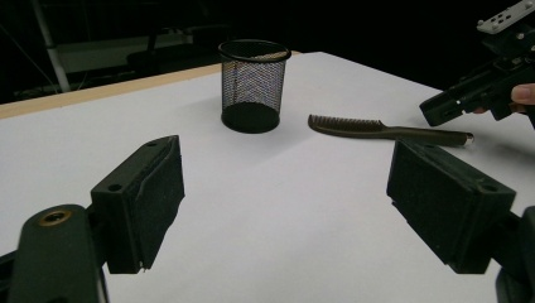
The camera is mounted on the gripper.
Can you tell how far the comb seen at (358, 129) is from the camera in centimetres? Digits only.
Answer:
37.5
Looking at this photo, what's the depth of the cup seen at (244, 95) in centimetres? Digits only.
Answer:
33.3
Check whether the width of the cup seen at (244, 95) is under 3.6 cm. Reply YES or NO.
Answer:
NO
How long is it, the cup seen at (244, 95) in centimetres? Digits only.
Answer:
12.7
